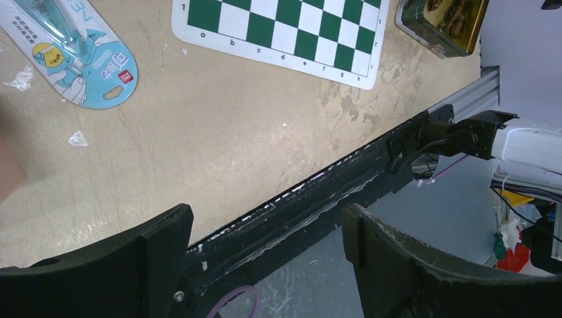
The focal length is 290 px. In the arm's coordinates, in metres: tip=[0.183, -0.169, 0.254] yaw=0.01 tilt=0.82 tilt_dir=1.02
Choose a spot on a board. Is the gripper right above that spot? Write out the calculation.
Board: at (315, 36)
Spot straight below the gripper: (181, 153)
Error right in the image ≈ 0.195 m
Error up in the image ≈ 0.162 m
Image right, in the arm's axes = (cos(yaw), sin(yaw)) = (cos(0.01), sin(0.01)) = (1.000, 0.010)
Image up, in the arm's axes = (-sin(yaw), cos(yaw)) = (-0.010, 1.000)
Move = error right · image right + error up · image up = 0.195 · (1.000, 0.010) + 0.162 · (-0.010, 1.000) = (0.193, 0.164) m
New position = tip + move = (0.183, -0.169) + (0.193, 0.164) = (0.376, -0.005) m
Distance to move = √(0.193² + 0.164²) = 0.253 m
Lined up (within 0.02 m)? 0.253 ≥ 0.02, so no
